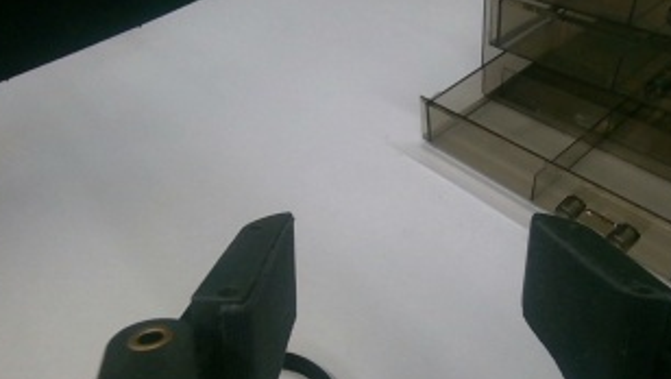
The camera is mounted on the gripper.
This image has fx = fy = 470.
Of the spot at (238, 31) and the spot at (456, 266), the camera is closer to the spot at (456, 266).
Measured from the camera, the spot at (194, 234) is 25.7 cm away.
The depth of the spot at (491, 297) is 19.8 cm.
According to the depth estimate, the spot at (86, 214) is 28.3 cm from the camera.
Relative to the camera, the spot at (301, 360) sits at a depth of 18.9 cm.
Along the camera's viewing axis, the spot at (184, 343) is 6.4 cm out.
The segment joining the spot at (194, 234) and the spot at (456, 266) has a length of 13.8 cm.
